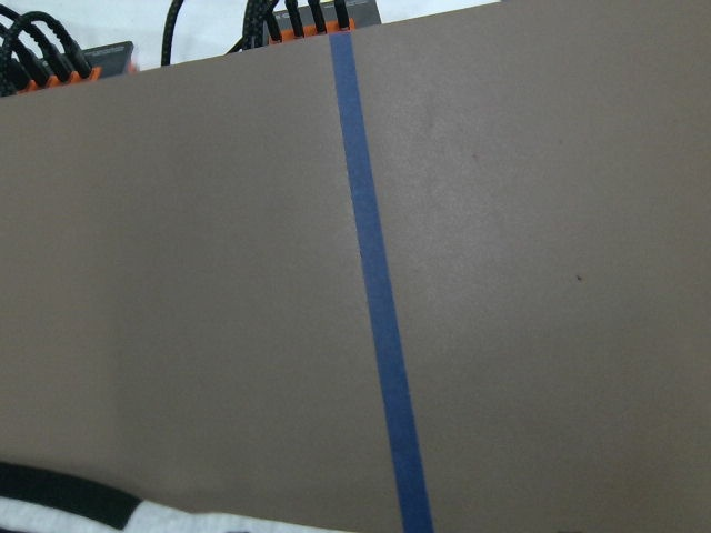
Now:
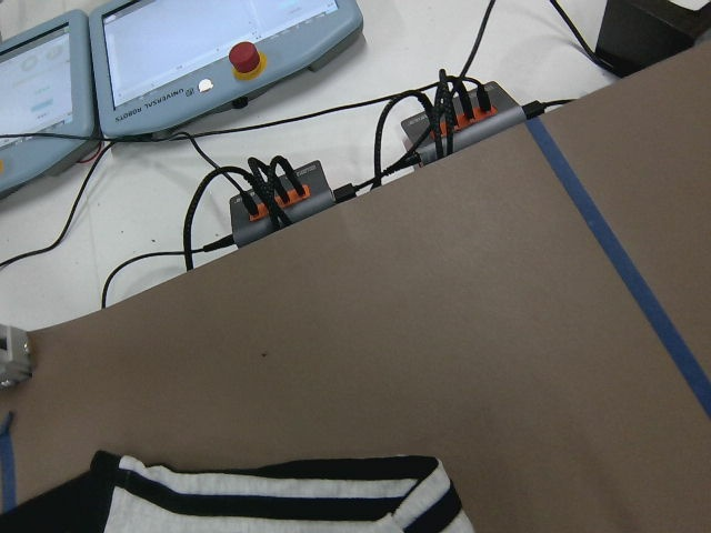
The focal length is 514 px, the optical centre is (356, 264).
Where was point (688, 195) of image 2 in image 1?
[497, 187]
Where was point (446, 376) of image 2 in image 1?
[94, 358]
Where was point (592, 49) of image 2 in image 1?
out of view
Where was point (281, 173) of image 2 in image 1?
[88, 50]
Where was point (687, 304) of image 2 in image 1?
[436, 336]
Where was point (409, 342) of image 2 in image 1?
[68, 299]
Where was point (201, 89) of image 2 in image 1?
out of view
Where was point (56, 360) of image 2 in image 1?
out of view
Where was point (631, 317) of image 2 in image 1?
[359, 334]
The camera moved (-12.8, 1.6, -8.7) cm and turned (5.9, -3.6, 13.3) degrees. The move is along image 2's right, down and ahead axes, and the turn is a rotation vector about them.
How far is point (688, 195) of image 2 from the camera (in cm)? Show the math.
In image 1: (497, 187)
Lens distortion: small
Without the rotation = (497, 187) rotated by (-5.9, 3.6, -13.3) degrees = (514, 205)
Disparity in x = 514 - 688 = -174 px
Pixels from centre = 514 - 356 = 158 px
Depth = (focal length · move right - pixels from centre · move ahead) / disparity = (514 · (-12.8) - 158 · (-8.7)) / (-174) = (-6579.2 - (-1374.6)) / (-174) = -5204.6 / (-174) = 29.9 cm
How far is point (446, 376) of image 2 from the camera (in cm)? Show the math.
In image 1: (94, 358)
Lens distortion: small
Without the rotation = (94, 358) rotated by (-5.9, 3.6, -13.3) degrees = (161, 465)
Disparity in x = 161 - 446 = -285 px
Pixels from centre = 161 - 356 = -195 px
Depth = (focal length · move right - pixels from centre · move ahead) / disparity = (514 · (-12.8) - (-195) · (-8.7)) / (-285) = (-6579.2 - 1696.5) / (-285) = -8275.7 / (-285) = 29.0 cm
